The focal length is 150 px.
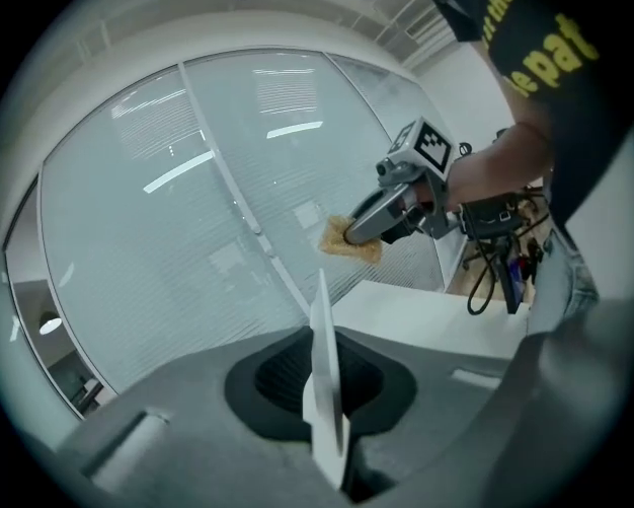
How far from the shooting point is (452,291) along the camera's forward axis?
1.155 m

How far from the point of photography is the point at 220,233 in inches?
19.85

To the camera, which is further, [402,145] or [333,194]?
[333,194]

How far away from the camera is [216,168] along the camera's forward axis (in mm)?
488

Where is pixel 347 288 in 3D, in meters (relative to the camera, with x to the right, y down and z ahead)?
(0.148, 0.166, 0.715)

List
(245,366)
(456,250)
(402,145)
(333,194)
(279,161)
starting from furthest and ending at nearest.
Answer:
(456,250)
(333,194)
(279,161)
(402,145)
(245,366)

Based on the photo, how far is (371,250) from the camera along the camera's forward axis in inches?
7.77

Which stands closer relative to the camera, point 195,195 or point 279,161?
point 195,195

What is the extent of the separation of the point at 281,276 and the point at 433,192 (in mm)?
535

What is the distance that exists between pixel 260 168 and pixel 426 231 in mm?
626

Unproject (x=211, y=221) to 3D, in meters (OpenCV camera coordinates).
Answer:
(-0.390, -0.119, 0.489)

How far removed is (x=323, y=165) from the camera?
2.246 ft

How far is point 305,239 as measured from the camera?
639 millimetres

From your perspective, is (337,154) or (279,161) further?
(337,154)

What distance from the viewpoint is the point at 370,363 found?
59 millimetres

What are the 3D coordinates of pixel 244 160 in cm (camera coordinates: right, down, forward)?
(-29.6, -38.3, 53.2)

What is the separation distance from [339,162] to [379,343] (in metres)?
0.841

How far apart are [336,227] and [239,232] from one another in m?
0.465

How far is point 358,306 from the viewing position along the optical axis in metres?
0.545

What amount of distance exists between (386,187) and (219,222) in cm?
55.2

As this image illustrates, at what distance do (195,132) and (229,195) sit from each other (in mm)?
353

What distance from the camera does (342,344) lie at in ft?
0.260

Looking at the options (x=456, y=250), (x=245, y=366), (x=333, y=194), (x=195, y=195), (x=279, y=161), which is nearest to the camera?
(x=245, y=366)
